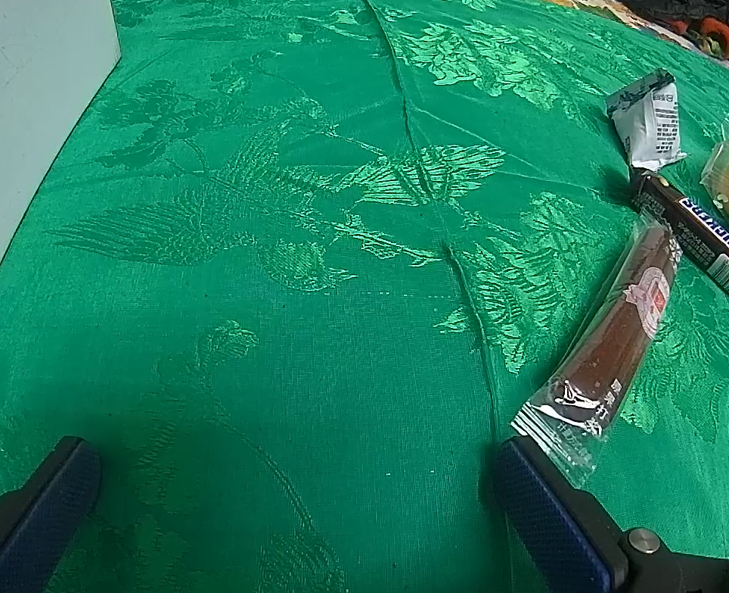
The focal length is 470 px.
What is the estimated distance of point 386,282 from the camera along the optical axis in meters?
0.15

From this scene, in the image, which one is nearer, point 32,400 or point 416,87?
point 32,400

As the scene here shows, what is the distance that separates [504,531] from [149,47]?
0.32 meters

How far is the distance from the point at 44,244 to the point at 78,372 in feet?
0.20

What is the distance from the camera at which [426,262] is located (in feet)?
0.51

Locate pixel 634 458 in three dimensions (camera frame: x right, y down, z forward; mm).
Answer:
(84, 47, 118)

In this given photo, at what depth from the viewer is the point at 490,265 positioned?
0.16m

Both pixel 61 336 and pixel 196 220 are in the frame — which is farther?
pixel 196 220

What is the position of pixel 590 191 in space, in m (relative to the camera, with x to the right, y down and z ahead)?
(0.106, -0.048, 0.195)

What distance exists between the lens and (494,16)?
0.34m

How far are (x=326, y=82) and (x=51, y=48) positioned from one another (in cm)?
13.8

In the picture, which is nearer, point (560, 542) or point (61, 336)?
point (560, 542)

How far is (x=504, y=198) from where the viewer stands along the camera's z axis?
0.592 feet

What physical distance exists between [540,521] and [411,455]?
0.127 ft

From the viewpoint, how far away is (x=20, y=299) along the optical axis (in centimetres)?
12.6

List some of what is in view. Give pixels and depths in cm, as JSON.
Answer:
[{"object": "green cloth", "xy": [272, 255], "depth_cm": 14.9}, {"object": "small grey packet", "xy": [650, 123], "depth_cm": 20.4}, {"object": "long brown sausage stick", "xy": [612, 338], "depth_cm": 12.6}]

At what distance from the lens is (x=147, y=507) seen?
0.316 feet

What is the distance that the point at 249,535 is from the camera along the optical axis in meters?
0.10
